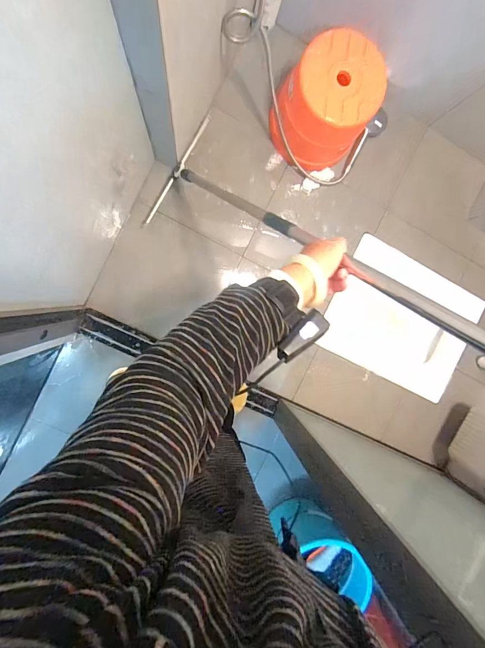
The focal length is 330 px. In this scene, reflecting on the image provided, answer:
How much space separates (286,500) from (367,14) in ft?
5.404

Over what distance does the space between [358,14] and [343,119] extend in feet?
1.756

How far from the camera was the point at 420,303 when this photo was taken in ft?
1.231

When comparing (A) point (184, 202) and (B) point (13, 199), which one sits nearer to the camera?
(B) point (13, 199)

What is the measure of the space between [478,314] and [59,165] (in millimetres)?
1418

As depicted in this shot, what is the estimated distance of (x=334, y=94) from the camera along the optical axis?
2.970 ft

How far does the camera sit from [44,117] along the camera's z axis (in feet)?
1.639

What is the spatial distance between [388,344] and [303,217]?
0.788 m

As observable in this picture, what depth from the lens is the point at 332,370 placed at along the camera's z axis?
1228 mm

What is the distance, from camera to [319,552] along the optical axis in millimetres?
1029

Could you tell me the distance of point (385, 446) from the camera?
3.929 ft

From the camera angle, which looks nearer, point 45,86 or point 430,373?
point 45,86

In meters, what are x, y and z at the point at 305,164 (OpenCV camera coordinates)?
(0.213, -0.538, 1.127)

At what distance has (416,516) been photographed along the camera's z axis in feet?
3.354

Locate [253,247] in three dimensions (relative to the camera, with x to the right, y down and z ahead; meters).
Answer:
(0.037, -0.260, 1.133)

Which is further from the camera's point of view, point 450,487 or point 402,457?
point 402,457

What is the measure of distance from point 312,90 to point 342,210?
1.283 feet

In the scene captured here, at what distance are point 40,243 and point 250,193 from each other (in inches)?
27.44

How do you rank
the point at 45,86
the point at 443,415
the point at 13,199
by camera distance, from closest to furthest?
the point at 45,86
the point at 13,199
the point at 443,415

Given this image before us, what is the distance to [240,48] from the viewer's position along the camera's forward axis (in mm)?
1028

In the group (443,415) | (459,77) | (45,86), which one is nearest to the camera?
(45,86)

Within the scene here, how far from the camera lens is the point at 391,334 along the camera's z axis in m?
1.554

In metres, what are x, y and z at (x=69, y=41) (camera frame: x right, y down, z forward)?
(-0.241, -0.393, 0.465)
